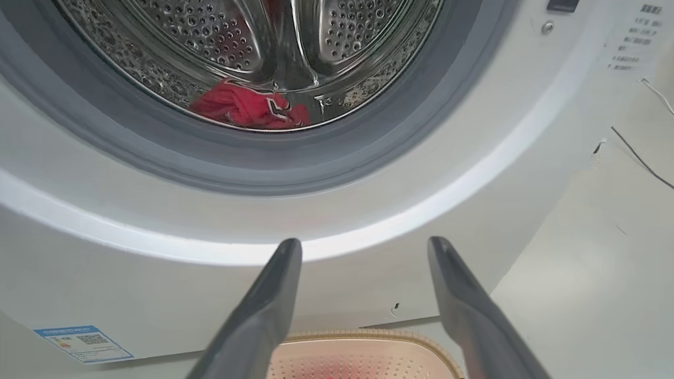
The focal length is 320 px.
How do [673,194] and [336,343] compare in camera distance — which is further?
[673,194]

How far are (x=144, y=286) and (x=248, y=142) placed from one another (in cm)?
17.1

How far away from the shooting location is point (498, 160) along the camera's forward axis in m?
0.272

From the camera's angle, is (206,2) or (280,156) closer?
(280,156)

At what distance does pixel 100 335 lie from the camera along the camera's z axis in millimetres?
357

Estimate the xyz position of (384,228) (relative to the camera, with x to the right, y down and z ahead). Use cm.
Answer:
(4.8, 4.0, 31.4)

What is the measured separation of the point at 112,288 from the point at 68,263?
0.151 feet

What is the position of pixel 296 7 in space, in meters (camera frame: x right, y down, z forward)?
(-0.058, -0.266, 0.491)

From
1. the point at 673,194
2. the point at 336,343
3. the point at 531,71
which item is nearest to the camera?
the point at 531,71

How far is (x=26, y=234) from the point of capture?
246 mm

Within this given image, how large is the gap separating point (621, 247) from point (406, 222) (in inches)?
25.51

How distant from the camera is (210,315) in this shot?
14.22 inches

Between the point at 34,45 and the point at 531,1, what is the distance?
0.976ft

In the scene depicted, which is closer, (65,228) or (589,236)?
(65,228)

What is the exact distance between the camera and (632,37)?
0.203m

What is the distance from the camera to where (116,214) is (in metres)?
0.269

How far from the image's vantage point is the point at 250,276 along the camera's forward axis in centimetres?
32.0

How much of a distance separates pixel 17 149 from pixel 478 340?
29.7 centimetres

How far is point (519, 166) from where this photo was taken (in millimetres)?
271

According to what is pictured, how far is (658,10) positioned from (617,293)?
57.8 cm

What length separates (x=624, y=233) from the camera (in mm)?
669

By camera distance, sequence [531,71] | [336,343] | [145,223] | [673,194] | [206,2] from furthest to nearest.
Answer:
[673,194] > [206,2] > [336,343] > [145,223] > [531,71]

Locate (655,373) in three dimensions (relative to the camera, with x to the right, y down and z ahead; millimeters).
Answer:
(511, 293, 438)
